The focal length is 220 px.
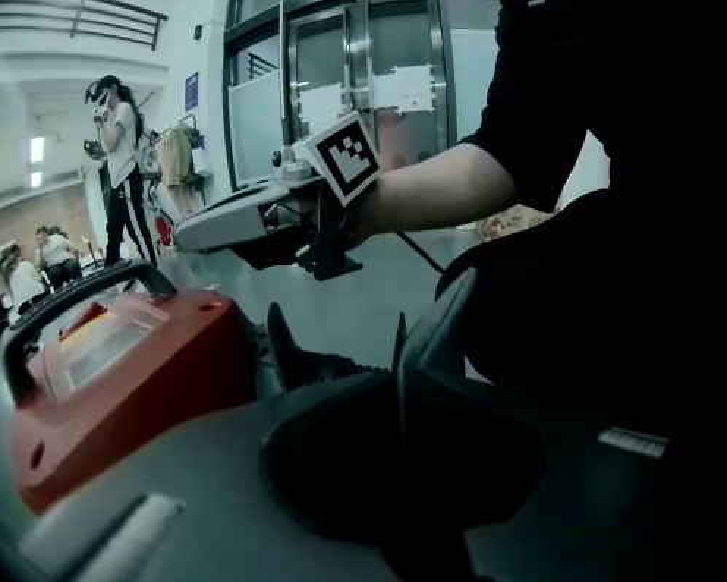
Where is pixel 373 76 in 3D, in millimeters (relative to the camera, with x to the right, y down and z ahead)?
(22, -1939, 1486)

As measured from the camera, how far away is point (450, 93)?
4.479 feet

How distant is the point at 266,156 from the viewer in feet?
7.252

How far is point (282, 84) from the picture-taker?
5.515 feet

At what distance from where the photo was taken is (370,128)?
1748 mm

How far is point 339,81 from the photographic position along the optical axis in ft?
5.216

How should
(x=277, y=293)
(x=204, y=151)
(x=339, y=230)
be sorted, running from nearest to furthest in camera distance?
(x=339, y=230) < (x=277, y=293) < (x=204, y=151)

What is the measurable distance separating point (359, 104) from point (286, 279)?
1.736 meters

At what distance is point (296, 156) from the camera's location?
0.669 ft

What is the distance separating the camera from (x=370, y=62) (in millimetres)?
1410

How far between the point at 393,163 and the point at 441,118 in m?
0.611

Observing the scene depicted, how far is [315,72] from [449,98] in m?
1.365

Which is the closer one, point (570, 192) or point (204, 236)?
point (204, 236)

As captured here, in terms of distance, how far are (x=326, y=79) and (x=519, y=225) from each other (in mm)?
2250

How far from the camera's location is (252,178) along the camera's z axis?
7.842 ft

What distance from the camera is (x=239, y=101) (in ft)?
6.437

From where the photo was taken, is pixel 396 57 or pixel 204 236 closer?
pixel 204 236

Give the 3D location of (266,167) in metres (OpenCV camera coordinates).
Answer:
(-1.174, -1.393, 2.281)

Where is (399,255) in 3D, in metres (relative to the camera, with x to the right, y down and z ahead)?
(0.233, -0.230, 1.421)

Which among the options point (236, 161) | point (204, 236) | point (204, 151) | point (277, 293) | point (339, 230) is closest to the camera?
point (204, 236)

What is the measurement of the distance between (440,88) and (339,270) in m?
2.156

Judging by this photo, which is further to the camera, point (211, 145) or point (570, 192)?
point (211, 145)

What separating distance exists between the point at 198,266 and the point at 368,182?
212.2 cm
